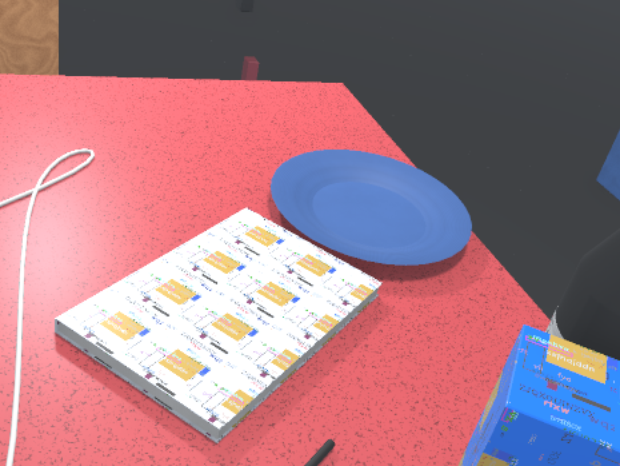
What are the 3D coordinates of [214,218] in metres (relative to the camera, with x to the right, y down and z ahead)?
(-0.089, -0.014, 0.726)

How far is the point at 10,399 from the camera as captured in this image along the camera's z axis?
512mm

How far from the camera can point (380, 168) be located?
843 mm

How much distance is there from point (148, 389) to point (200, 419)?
0.05 meters

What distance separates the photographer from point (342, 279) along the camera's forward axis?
2.171 feet

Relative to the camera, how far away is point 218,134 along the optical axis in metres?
0.86

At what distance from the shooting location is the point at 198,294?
61.1 cm

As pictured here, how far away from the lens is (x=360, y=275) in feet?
2.20

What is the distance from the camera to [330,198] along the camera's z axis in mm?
788

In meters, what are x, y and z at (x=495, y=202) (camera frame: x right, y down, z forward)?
(0.630, -0.105, 2.593)

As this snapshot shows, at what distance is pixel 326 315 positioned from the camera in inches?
24.34

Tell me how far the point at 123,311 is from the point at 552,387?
333mm

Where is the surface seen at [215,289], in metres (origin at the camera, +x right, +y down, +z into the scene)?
(-0.076, 0.045, 0.620)

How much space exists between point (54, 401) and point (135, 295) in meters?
0.11

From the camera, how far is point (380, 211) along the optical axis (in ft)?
2.58
